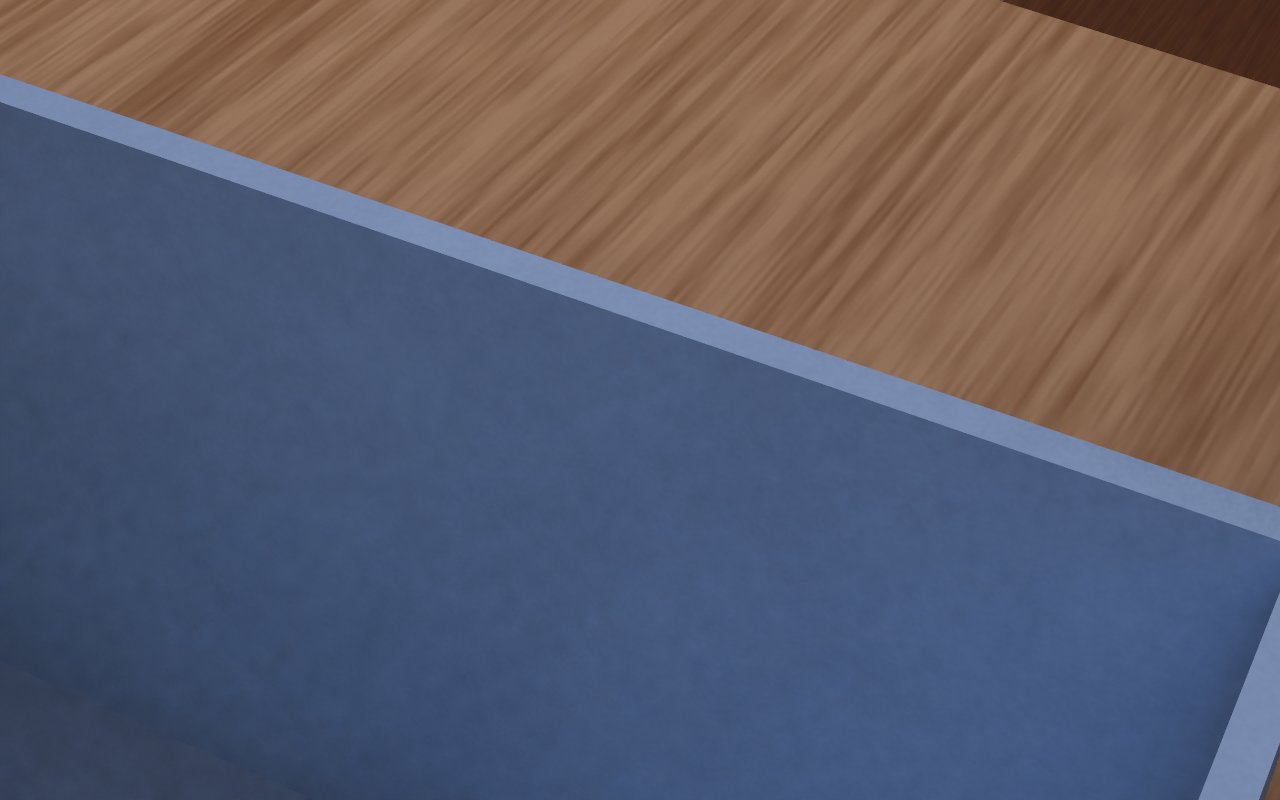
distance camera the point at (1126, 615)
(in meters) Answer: The depth is 0.240 m.
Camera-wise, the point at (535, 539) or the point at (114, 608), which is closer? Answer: The point at (535, 539), by the look of it.
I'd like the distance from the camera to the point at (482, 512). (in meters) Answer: Depth: 0.280 m.
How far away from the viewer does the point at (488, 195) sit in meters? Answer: The point at (488, 195) sits about 0.463 m away.
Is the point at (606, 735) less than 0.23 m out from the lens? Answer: No
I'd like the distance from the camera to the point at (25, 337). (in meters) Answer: 0.303 m, roughly.
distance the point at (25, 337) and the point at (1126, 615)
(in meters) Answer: ~0.153 m
